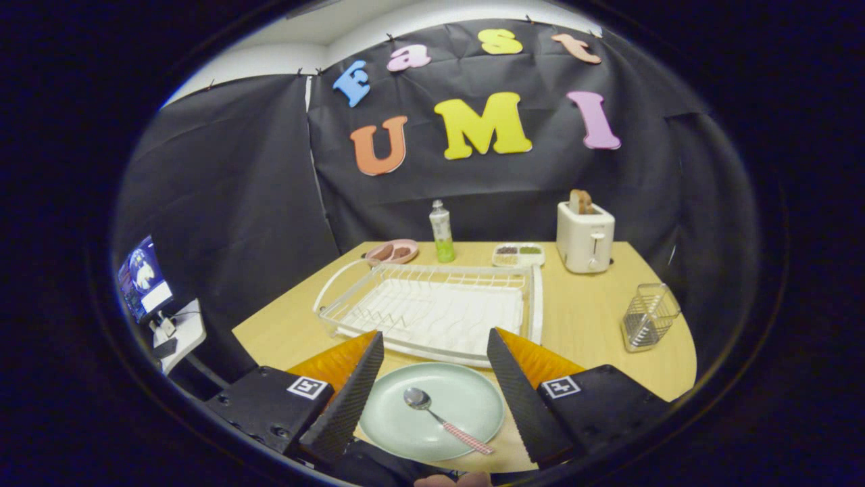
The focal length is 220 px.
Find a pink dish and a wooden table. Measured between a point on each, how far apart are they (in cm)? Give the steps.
Pink dish: at (397, 255), depth ≈ 75.9 cm
Wooden table: at (588, 318), depth ≈ 34.0 cm
Gap in the image plane ≈ 46.6 cm
Depth gap = 75.9 - 34.0 = 41.9 cm
Distance = sqrt(gap in the image plane^2 + depth gap^2) = sqrt(46.6^2 + 41.9^2) = 62.7 cm
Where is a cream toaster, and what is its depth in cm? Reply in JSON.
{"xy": [584, 235], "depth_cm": 44.0}
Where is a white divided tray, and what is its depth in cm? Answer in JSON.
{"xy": [517, 253], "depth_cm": 66.5}
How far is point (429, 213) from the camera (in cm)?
91.2
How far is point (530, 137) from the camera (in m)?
0.653
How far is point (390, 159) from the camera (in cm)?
86.4
